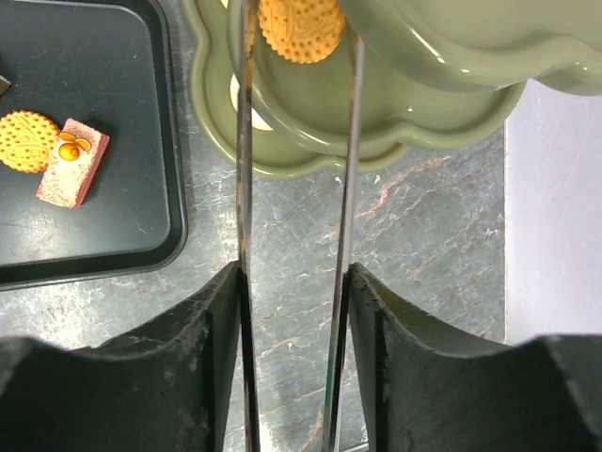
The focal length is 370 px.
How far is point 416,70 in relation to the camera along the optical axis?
128 millimetres

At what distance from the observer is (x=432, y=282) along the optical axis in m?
0.454

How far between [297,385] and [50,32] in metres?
0.409

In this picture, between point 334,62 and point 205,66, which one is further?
point 205,66

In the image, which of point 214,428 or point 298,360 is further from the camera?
point 298,360

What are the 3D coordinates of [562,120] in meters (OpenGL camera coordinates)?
(0.301, 0.123, -0.418)

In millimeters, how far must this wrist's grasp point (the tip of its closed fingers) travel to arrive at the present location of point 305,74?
138

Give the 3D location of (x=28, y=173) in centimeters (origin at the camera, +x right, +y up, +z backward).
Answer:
(-22.6, 4.5, -30.5)

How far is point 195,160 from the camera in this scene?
346mm

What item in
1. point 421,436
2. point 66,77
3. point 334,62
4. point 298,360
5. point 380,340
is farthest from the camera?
point 298,360

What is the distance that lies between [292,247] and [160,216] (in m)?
0.134

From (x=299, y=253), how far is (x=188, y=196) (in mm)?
128

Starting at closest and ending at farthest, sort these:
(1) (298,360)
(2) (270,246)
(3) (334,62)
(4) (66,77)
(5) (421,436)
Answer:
(5) (421,436) → (3) (334,62) → (4) (66,77) → (2) (270,246) → (1) (298,360)

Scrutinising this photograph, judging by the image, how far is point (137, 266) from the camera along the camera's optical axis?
321mm

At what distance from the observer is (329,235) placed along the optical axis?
40.1 centimetres

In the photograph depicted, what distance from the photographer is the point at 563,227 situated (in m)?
0.436

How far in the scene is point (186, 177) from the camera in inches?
13.63

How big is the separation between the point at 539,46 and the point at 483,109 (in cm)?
14.6

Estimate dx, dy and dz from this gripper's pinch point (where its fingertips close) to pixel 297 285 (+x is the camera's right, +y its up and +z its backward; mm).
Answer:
(0, -45, -248)

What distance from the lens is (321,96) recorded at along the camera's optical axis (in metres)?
0.234

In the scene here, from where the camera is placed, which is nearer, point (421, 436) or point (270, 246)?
point (421, 436)

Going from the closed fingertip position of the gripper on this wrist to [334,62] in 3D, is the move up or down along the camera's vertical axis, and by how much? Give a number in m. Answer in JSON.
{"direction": "up", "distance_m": 0.123}

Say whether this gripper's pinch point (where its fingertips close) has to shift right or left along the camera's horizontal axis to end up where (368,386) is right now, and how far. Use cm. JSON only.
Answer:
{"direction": "right", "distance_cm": 2.3}

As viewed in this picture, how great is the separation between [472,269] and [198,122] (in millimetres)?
375

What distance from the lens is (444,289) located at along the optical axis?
0.462 metres

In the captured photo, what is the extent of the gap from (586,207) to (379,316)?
0.437 metres

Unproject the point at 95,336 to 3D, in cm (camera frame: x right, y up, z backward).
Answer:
(-18.9, -10.1, -33.9)
